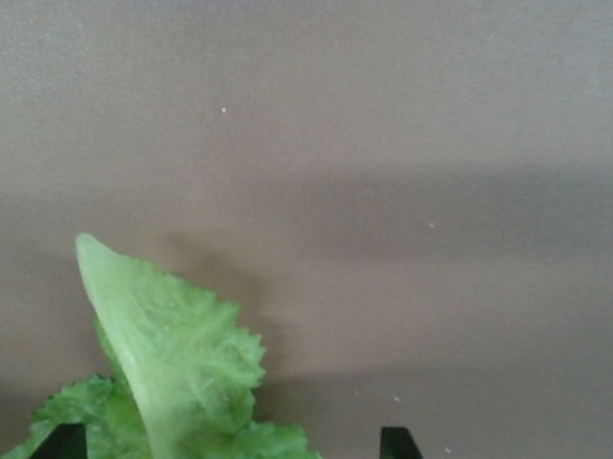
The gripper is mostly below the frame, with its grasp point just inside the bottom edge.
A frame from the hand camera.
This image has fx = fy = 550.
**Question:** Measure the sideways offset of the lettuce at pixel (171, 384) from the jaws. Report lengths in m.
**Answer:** left: 0.020 meters

